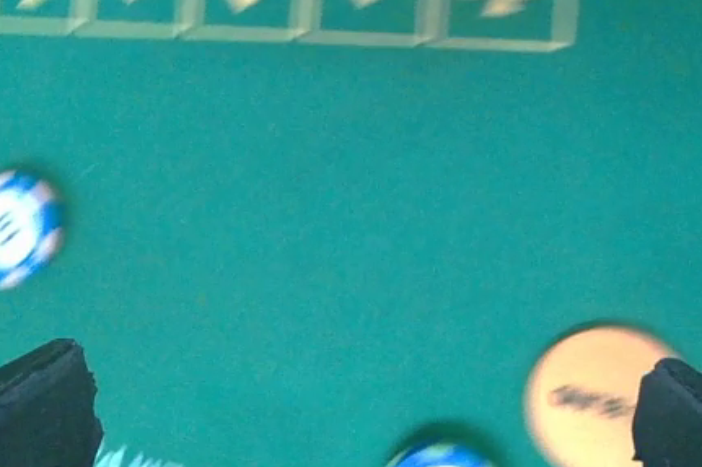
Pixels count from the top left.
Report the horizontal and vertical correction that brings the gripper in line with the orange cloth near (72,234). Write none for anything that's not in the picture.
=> none
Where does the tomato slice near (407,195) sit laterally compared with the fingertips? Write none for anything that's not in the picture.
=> none
